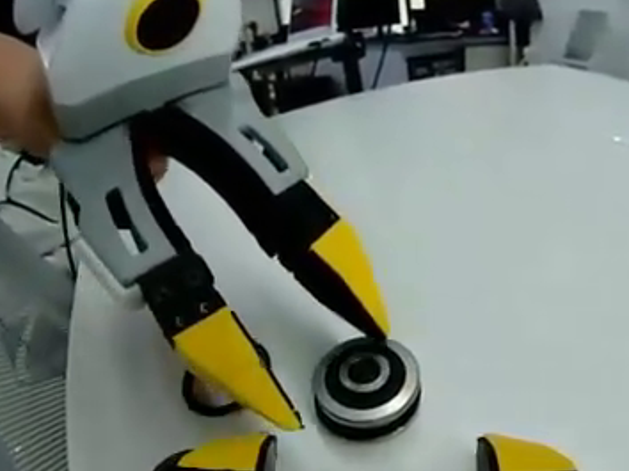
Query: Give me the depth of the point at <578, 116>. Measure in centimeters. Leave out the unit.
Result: 42.6
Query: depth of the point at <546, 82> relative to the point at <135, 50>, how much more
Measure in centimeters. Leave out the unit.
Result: 53.4
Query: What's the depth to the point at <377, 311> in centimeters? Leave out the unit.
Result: 14.3
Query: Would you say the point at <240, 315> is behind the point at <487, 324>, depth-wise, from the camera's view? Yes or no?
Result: Yes
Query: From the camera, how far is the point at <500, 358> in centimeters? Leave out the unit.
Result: 14.7
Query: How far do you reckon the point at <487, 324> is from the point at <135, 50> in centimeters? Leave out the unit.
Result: 18.8
